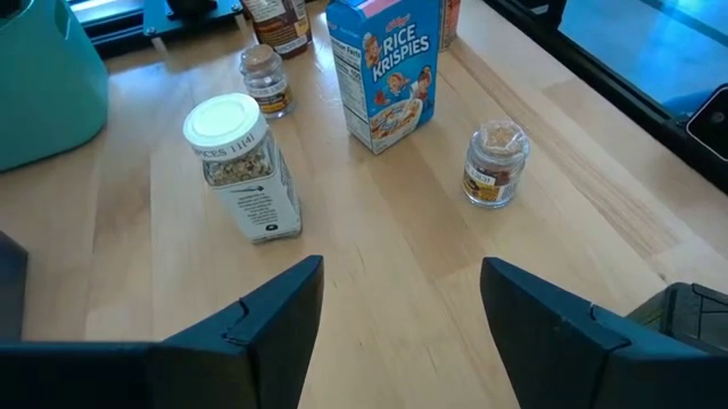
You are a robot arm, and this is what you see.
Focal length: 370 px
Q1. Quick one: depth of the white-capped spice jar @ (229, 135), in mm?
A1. It's about 200 mm away.

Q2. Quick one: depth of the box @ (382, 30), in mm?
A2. It's about 245 mm away.

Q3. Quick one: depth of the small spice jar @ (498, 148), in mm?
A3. It's about 245 mm away.

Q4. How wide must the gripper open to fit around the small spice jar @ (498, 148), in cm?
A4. 3.8 cm or so.

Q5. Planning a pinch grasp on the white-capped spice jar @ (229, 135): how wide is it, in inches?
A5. That'd be about 1.8 in.

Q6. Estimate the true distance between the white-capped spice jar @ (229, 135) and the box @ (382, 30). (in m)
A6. approx 0.125 m

